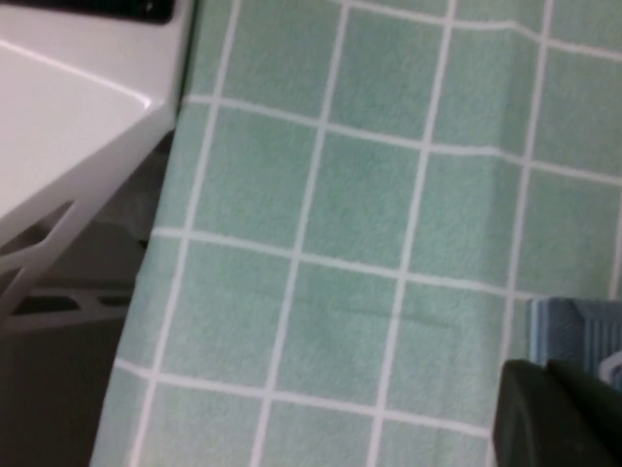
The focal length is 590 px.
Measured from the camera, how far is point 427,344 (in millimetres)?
220

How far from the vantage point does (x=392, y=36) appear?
23.9 cm

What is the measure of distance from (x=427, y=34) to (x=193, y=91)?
97 millimetres

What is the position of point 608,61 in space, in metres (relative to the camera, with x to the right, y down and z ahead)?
(0.125, -0.073, 0.241)

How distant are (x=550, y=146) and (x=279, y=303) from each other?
124mm

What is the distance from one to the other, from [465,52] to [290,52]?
0.232ft

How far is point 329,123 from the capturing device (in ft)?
0.761

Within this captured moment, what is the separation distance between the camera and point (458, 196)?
0.230m

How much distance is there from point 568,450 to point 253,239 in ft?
0.512

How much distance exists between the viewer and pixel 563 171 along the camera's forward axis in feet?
0.765

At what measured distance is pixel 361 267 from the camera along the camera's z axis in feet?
0.734

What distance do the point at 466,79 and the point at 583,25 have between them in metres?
0.055

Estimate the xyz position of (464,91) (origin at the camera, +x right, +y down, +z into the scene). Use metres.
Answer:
(0.064, -0.060, 0.237)

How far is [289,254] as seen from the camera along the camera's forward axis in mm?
223

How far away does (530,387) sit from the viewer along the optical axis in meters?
0.099

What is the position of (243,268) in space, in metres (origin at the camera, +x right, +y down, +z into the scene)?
(-0.023, 0.010, 0.222)

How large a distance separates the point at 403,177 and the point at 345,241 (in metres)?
0.035

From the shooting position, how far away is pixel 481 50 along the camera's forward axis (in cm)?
24.0
